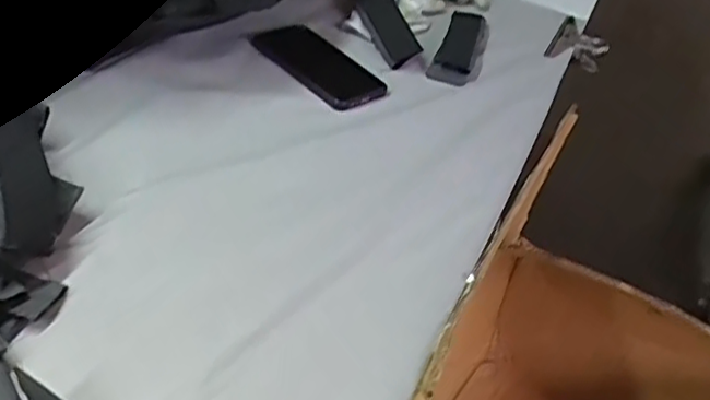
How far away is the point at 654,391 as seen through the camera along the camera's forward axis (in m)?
0.91

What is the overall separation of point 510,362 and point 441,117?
45.0 cm

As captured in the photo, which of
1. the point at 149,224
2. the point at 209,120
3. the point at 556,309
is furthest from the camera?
the point at 556,309

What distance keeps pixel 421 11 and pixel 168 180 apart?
430 mm

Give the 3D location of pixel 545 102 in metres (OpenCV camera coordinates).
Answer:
(0.220, -0.113, 0.824)

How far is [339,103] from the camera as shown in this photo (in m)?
0.76

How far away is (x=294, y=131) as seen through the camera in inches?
28.93

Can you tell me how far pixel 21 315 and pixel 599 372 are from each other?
2.417 ft

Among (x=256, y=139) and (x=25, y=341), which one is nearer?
(x=25, y=341)

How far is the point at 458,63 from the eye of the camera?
2.724ft

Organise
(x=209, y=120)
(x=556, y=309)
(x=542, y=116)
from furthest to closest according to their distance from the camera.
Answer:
(x=556, y=309) → (x=542, y=116) → (x=209, y=120)

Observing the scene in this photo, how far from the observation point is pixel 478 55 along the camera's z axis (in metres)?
0.87

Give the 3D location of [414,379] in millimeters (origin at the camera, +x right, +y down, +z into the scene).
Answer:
(42, 125, 499)

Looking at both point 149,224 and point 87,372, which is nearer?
point 87,372

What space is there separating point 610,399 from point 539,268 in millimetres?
212

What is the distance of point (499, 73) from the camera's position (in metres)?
0.84

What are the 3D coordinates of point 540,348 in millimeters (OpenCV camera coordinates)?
(258, 206, 997)

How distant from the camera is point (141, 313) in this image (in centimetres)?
53.8

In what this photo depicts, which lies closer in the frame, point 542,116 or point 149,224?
point 149,224

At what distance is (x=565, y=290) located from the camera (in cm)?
91.9

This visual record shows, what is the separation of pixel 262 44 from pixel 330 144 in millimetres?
183

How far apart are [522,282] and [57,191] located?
61.9 centimetres

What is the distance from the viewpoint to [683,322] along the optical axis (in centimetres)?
79.8
